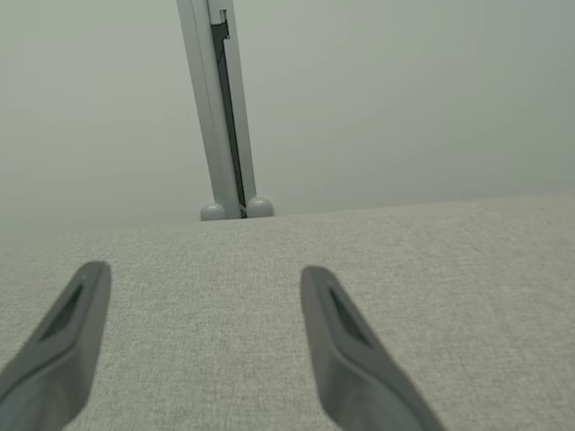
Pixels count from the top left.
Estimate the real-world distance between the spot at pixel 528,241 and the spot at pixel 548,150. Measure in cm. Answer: Roughly 36.9 centimetres.
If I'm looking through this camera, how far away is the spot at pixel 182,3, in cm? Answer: Depth: 58.0 centimetres.
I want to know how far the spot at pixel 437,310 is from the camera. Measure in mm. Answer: Maybe 278 millimetres.
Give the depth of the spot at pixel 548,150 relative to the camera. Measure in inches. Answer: Looks like 25.9 inches.
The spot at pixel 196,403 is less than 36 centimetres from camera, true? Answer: Yes
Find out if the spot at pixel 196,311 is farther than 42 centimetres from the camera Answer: No
